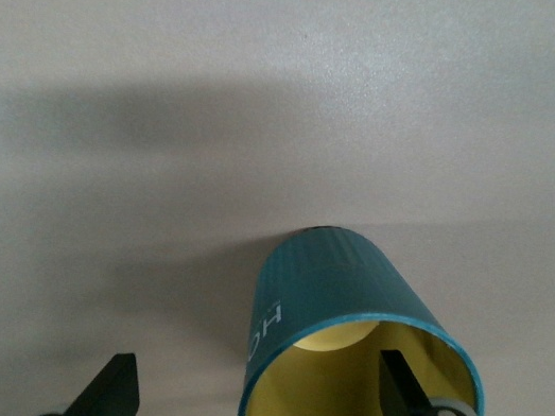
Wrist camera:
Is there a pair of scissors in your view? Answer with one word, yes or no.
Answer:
No
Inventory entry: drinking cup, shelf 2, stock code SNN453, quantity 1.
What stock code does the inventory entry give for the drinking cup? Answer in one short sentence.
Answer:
The stock code is SNN453.
distance from camera to pixel <71, 111>?
Answer:
About 195 mm.
From the camera, how far is the dark teal cup near <340, 302>?
Answer:
About 137 mm.
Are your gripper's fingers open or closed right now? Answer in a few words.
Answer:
Open, with fingers apart
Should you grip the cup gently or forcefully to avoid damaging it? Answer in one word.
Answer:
Gently
how far away is pixel <196, 340> from pixel <115, 209>
Answer:
About 85 mm.
